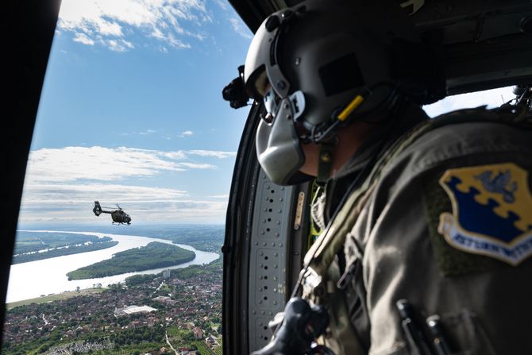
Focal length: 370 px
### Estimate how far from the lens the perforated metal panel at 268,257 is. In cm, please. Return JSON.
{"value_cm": 134.2}

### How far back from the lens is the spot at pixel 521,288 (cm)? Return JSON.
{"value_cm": 45.5}

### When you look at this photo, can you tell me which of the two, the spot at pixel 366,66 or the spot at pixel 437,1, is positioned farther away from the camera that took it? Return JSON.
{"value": "spot at pixel 437,1"}

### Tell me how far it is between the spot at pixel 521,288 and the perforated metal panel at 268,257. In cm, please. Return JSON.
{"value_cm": 95.1}

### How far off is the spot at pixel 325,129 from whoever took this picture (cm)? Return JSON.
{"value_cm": 73.9}

